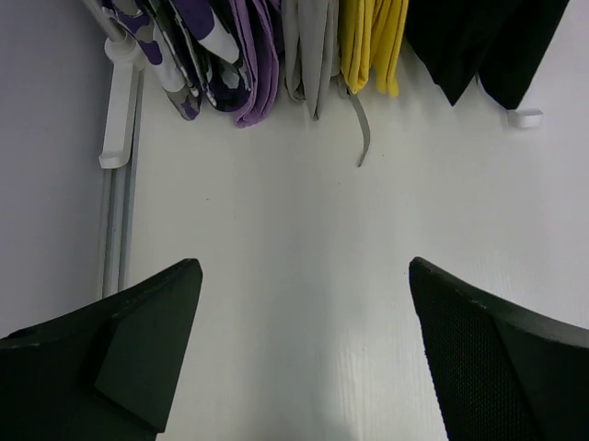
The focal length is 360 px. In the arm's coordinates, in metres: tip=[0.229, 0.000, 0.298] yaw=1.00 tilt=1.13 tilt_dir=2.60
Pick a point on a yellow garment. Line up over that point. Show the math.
Yellow garment: at (364, 46)
Spot straight below the gripper: (319, 297)
Gap right in the image ≈ 0.052 m
Gap up in the image ≈ 0.235 m
Image right, in the arm's axes = (cos(yaw), sin(yaw)) = (cos(1.00), sin(1.00)) = (0.540, 0.841)
Image up, in the arm's axes = (-sin(yaw), cos(yaw)) = (-0.841, 0.540)
Move = gap right × image right + gap up × image up = 0.052 × (0.540, 0.841) + 0.235 × (-0.841, 0.540) = (-0.170, 0.171) m
Goal = tip + move = (0.229, 0.000) + (-0.170, 0.171) = (0.059, 0.171) m
Length of the move = √((-0.170)² + 0.171²) = 0.241 m
Already lined up (within 0.02 m)? 0.241 ≥ 0.02, so no
